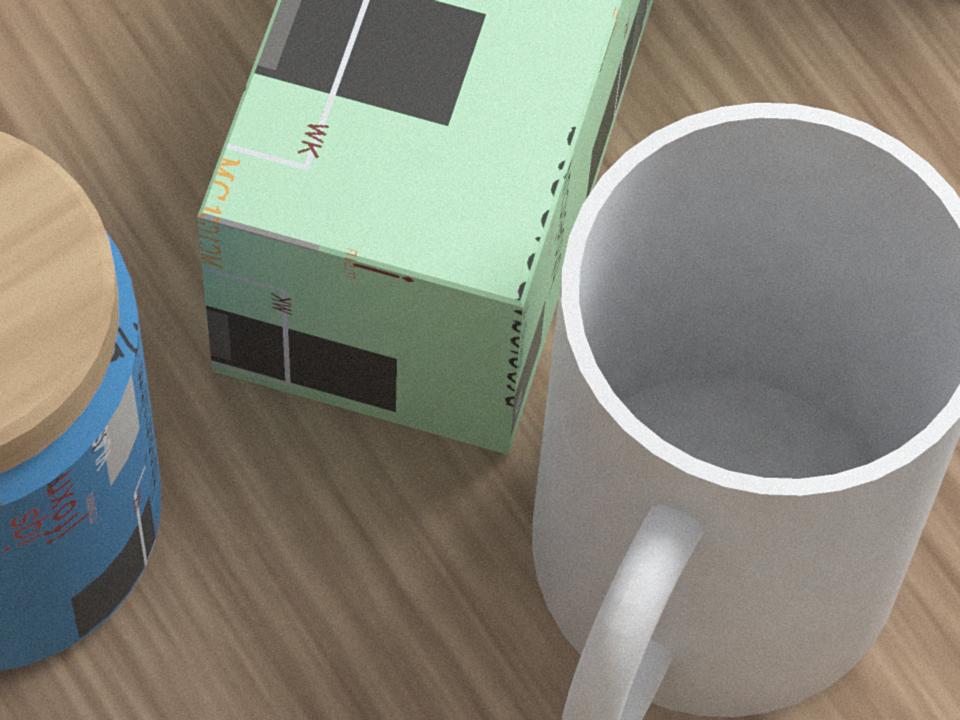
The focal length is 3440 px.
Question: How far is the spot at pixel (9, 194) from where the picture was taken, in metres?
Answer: 0.609 m.

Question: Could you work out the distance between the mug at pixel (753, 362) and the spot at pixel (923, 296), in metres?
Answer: 0.075 m.

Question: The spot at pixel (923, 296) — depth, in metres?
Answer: 0.633 m.

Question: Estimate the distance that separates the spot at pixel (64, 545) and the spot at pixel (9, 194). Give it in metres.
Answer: 0.069 m.

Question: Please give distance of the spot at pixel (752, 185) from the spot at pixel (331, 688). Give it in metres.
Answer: 0.136 m.

